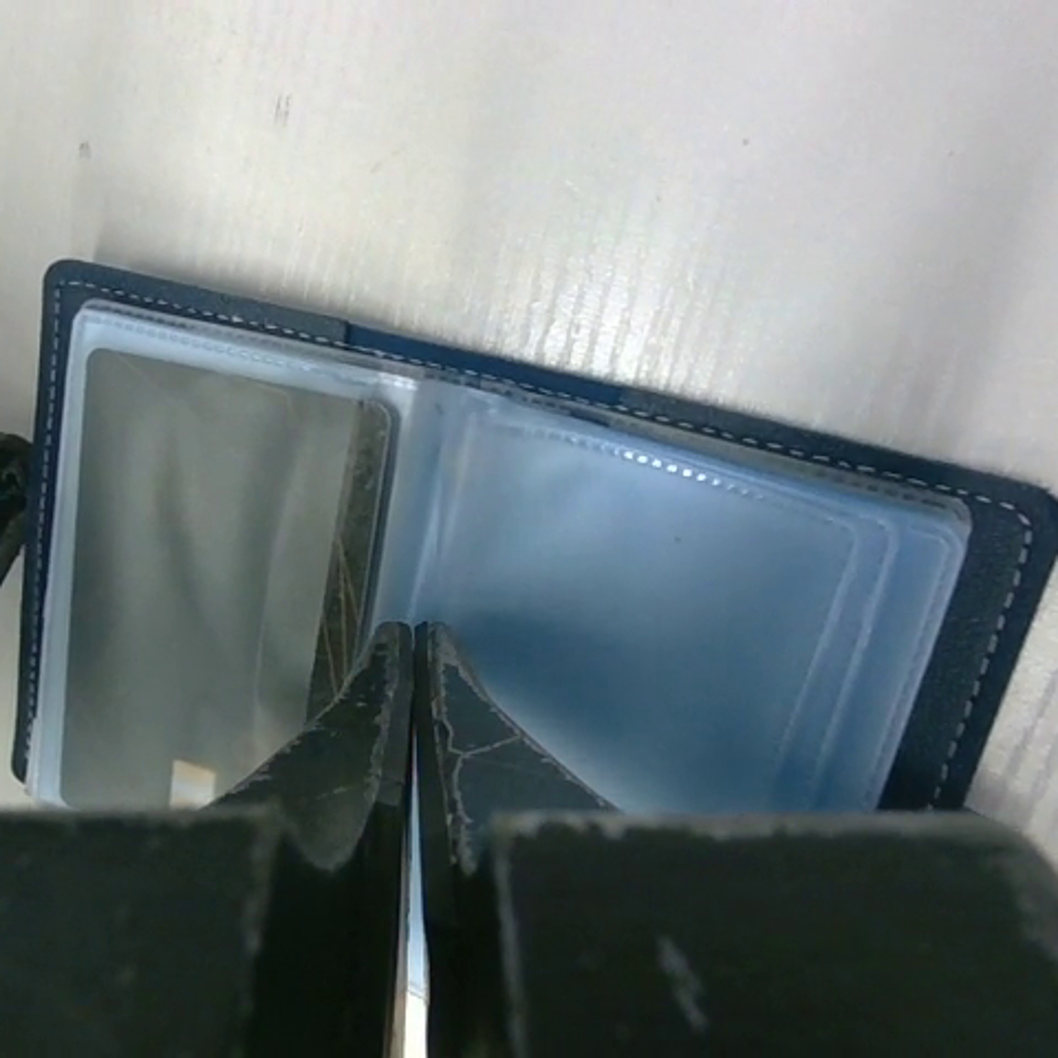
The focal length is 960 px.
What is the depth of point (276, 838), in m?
0.037
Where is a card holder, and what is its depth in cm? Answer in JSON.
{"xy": [728, 589], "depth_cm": 13.0}
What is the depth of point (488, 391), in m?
0.140
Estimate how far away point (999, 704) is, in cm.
12.0
